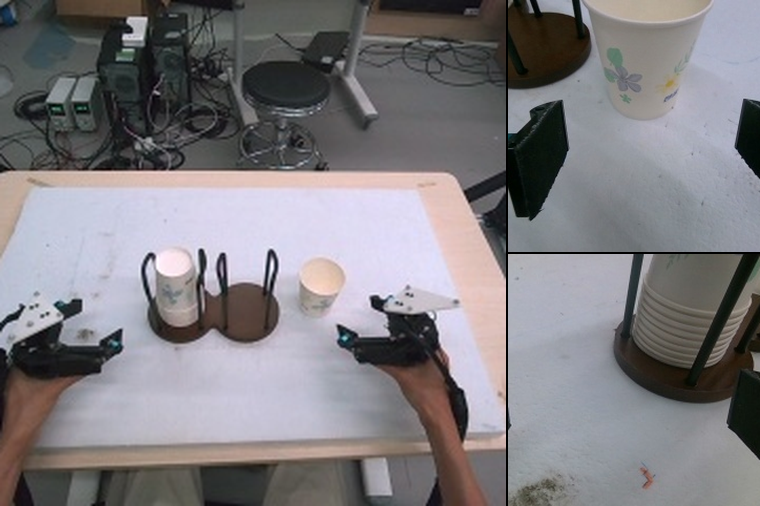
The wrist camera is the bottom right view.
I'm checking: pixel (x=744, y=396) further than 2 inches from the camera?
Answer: yes
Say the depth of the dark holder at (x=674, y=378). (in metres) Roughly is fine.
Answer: 0.17 metres
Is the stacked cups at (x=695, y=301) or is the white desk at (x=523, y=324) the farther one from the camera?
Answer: the white desk
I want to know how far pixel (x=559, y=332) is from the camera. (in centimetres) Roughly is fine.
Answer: 21 centimetres
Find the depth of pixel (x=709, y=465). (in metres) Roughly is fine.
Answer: 0.14 metres
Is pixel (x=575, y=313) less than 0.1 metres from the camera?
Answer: no
